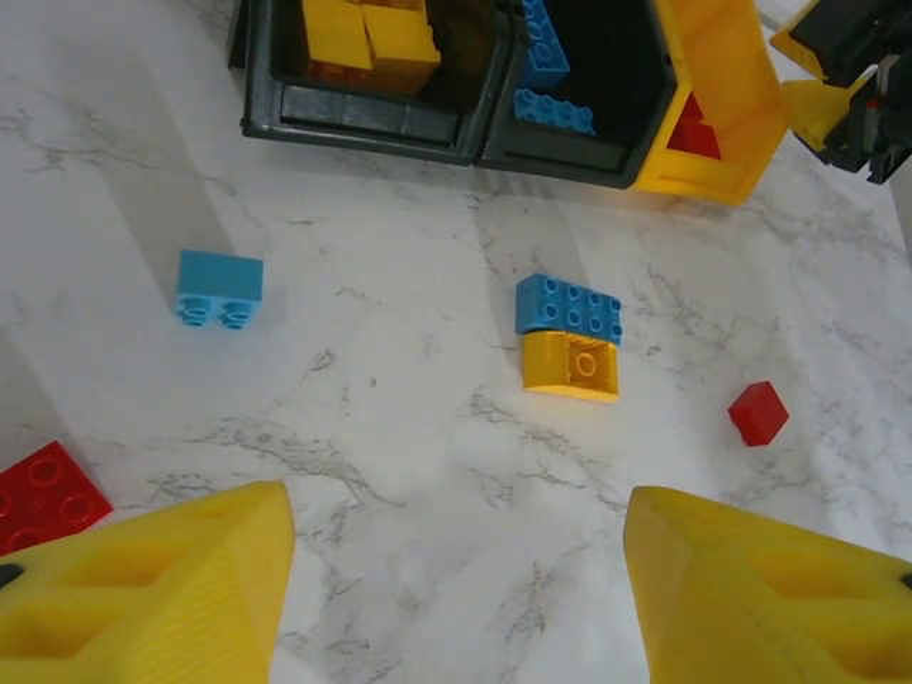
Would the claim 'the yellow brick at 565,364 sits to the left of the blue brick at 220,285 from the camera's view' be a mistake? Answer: yes
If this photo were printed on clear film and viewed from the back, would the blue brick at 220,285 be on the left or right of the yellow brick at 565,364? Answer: right
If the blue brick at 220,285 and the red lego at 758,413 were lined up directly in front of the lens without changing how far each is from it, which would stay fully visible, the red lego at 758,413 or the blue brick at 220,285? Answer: the blue brick
